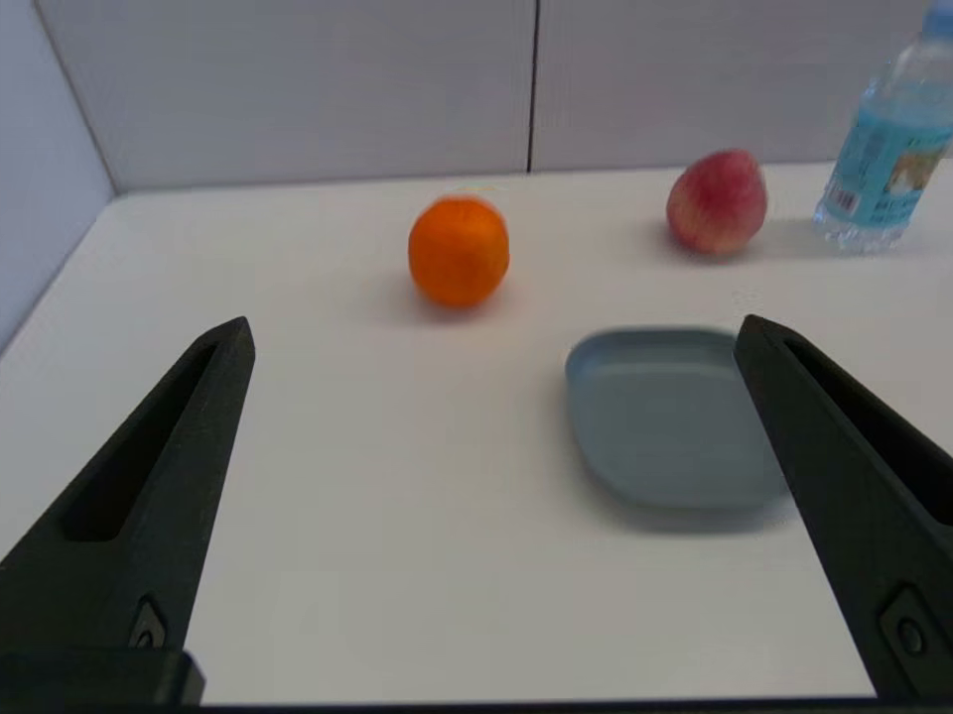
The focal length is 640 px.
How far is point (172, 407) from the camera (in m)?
0.10
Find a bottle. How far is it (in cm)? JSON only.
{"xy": [919, 100], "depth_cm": 42.9}
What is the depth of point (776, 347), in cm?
10.9
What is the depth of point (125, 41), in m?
0.53
